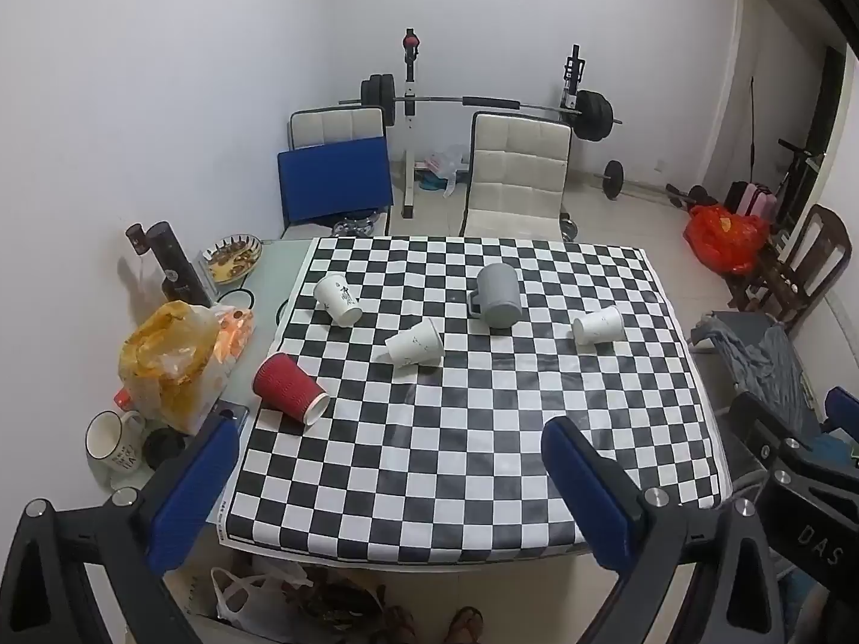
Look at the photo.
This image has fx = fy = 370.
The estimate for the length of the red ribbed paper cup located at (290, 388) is 13.0 cm.
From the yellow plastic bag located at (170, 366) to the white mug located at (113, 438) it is 26.5 cm.
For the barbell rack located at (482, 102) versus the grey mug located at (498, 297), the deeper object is the barbell rack.
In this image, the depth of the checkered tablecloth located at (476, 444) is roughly 55.9 cm.
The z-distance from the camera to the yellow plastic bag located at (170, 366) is 43.0 cm.
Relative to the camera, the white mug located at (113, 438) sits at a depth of 49.9 cm.
